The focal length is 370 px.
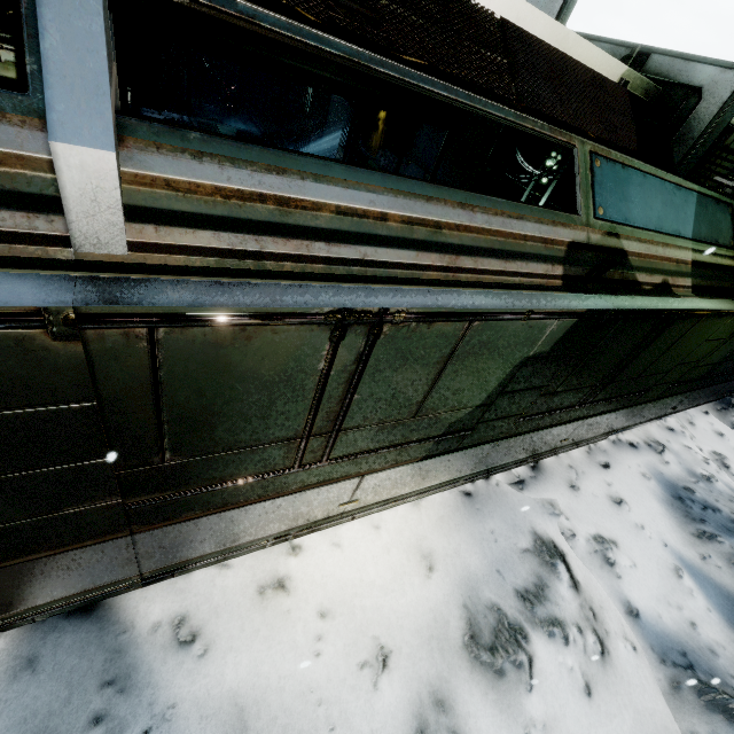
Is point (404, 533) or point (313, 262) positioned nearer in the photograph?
point (313, 262)

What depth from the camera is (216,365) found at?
174cm

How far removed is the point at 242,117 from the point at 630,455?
23248 mm

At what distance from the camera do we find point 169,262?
62.9 inches

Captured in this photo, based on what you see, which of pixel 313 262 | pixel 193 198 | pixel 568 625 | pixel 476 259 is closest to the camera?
pixel 193 198

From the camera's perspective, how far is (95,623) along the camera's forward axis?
2.88 metres

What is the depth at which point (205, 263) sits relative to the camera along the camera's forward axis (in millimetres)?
1672

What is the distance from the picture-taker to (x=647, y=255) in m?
3.73

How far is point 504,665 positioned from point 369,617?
1327 mm

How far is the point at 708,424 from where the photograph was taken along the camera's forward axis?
331 inches

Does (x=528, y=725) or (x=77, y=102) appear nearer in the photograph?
(x=77, y=102)

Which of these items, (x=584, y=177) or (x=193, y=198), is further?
(x=584, y=177)

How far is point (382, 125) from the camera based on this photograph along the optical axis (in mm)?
11766

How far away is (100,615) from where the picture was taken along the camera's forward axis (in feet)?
9.57

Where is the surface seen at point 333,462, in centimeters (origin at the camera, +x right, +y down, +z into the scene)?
(-27, 76, 293)

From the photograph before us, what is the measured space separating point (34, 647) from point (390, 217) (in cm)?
394

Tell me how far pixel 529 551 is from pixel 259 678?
10.7 ft

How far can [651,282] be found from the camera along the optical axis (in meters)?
3.77

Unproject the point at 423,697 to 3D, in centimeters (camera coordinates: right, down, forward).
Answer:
(49, 286, 317)

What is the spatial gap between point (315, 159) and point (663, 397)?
6.96 meters

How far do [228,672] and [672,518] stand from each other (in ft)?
21.8

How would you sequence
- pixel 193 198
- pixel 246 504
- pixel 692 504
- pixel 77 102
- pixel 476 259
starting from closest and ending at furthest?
pixel 77 102
pixel 193 198
pixel 476 259
pixel 246 504
pixel 692 504

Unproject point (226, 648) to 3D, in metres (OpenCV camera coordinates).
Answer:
(-1.15, 2.31, 3.01)
